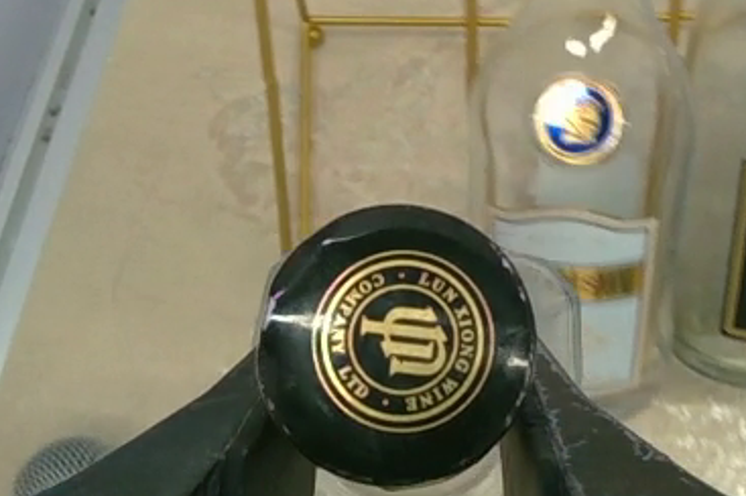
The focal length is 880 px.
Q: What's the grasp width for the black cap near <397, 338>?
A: 0.031 meters
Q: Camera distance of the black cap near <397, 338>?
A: 0.097 meters
